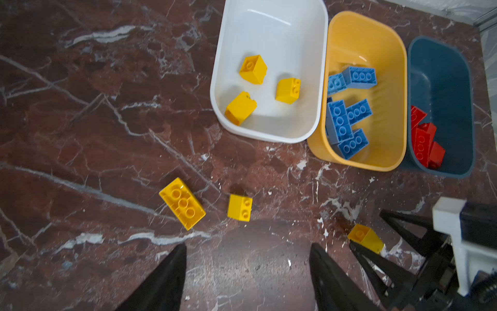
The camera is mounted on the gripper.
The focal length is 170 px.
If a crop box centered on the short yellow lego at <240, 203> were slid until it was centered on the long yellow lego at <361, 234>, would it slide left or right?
right
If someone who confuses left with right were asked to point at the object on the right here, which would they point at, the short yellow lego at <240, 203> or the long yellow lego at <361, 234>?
the short yellow lego
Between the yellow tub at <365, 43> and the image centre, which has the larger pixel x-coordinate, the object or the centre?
the object
